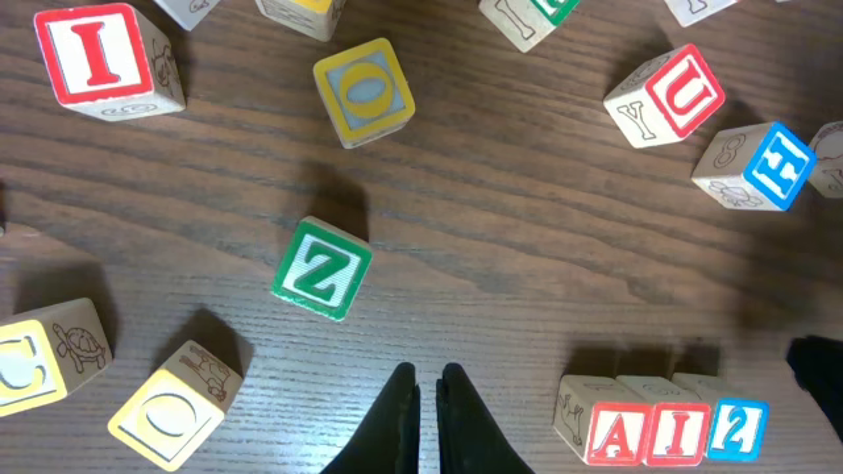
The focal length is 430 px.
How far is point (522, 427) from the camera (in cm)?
21.4
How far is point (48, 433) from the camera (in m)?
0.17
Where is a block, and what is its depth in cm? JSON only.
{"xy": [107, 50], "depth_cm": 13.9}
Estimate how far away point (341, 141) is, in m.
0.17
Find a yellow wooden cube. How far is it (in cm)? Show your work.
Position in the image: (361, 83)
Edge pixels: (326, 107), (404, 77)
Size in pixels = √((404 - 326)² + (107 - 77)²) = 84 px
True size ≈ 3.0 cm
Distance = focal length × true size / size in pixels = 430 × 3.0 / 84 = 15.4 cm
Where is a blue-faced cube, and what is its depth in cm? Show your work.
Position in the image: (754, 170)
Edge pixels: (728, 207), (783, 125)
Size in pixels = √((783 - 728)² + (207 - 125)²) = 99 px
True size ≈ 4.4 cm
Distance = focal length × true size / size in pixels = 430 × 4.4 / 99 = 19.1 cm
